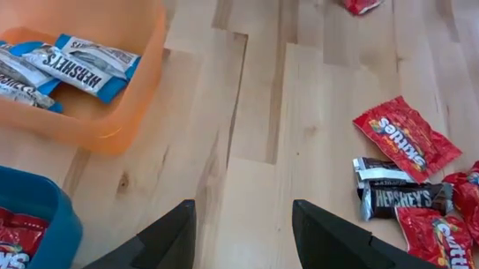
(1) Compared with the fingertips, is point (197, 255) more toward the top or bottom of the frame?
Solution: bottom
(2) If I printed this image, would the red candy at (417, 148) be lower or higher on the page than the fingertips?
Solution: higher
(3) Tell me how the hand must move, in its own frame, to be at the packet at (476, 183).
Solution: right: 8.6 inches, down: 2.0 inches, forward: 5.3 inches
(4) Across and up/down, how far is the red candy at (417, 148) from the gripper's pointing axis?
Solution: right: 7.1 inches, down: 1.0 inches
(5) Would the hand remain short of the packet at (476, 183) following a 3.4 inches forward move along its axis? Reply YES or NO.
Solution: YES
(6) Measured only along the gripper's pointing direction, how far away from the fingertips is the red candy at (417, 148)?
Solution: 6.5 inches
